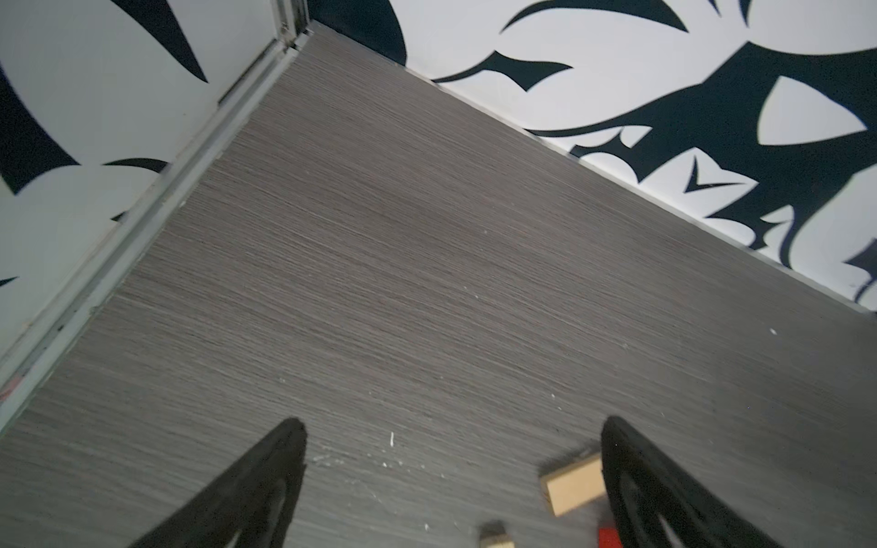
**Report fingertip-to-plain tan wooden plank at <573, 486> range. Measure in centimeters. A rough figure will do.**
25

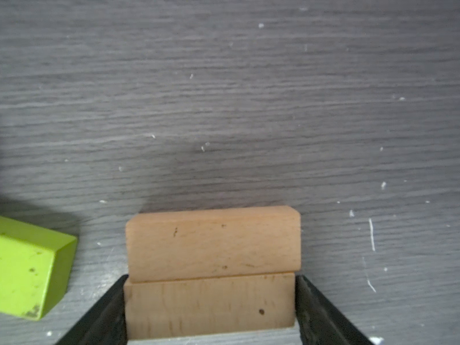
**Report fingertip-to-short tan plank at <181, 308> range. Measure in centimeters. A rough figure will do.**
2

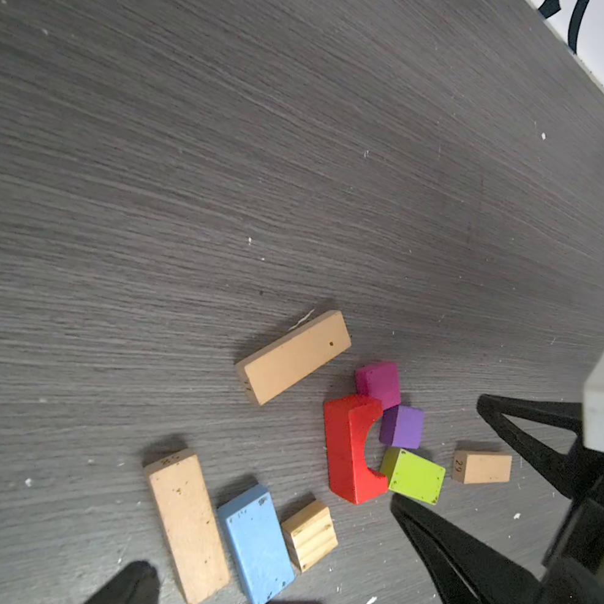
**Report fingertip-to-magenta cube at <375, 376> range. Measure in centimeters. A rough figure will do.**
20

